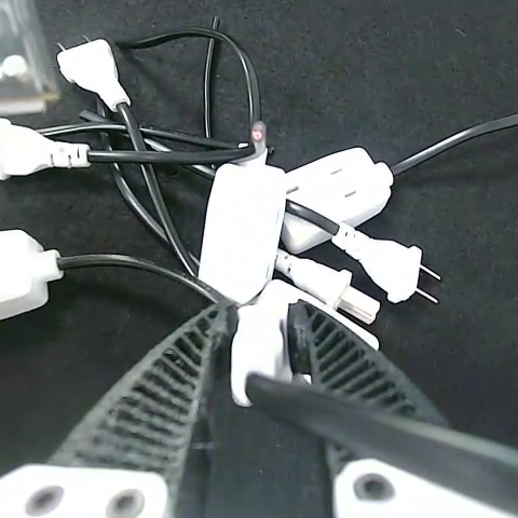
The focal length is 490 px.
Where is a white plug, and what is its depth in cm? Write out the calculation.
Location: (5, 270)
Endpoints: (9, 231), (9, 316)
Size in pixels = 316 - 231 = 85 px
Physical size: about 3.2 cm
Distance from the camera = focal length * physical size / size in pixels = 490 * 3.2 / 85 = 18.4 cm
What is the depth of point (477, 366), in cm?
20.0
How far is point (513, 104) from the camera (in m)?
0.25
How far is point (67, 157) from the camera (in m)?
0.20
